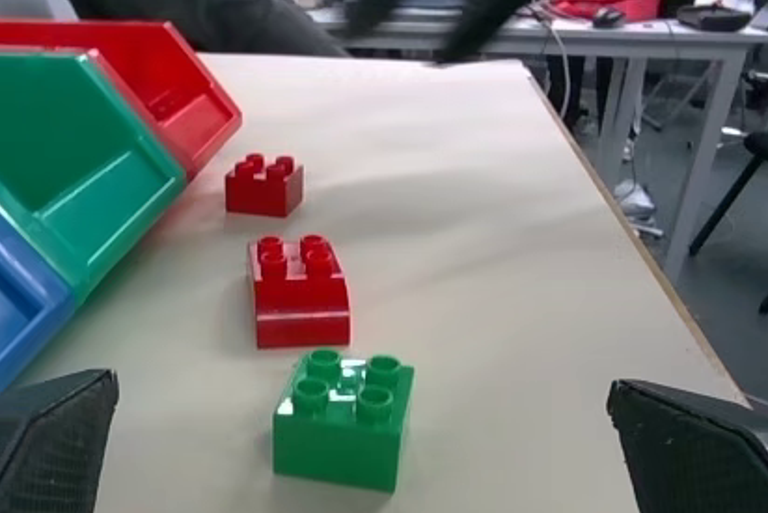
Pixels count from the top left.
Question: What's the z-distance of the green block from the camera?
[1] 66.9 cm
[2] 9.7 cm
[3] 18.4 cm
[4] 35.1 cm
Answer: [3] 18.4 cm

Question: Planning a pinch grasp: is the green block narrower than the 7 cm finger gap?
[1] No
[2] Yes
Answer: [2] Yes

